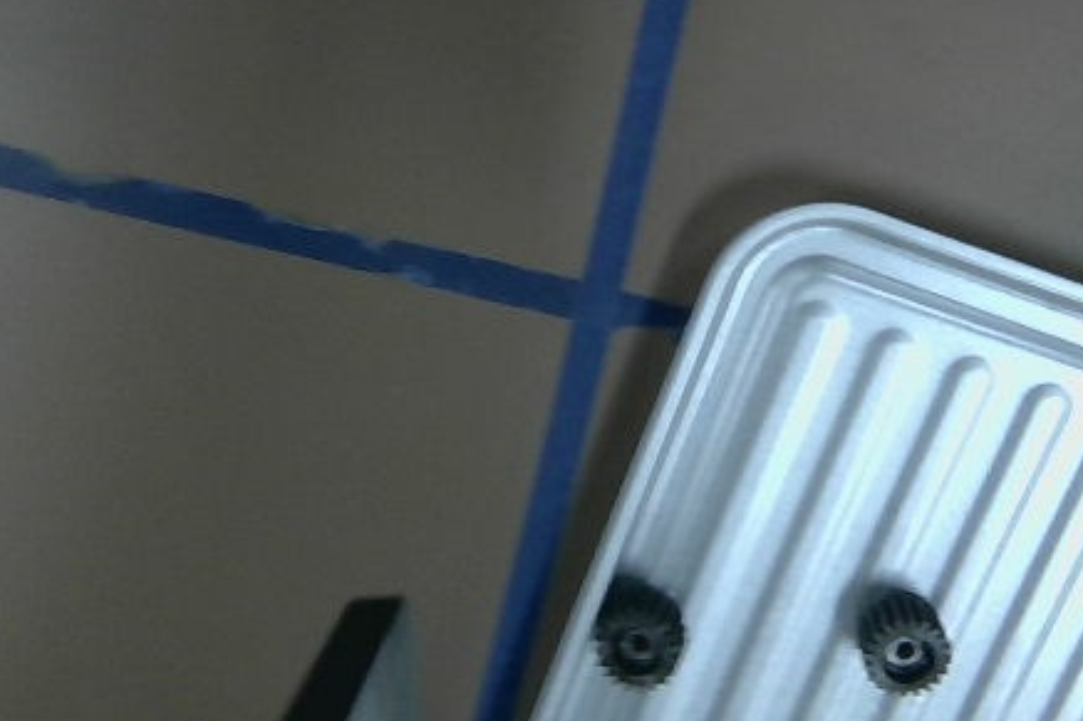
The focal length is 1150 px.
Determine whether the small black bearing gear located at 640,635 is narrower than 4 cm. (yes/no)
yes
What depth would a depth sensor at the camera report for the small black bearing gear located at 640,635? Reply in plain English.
Roughly 28.2 cm.
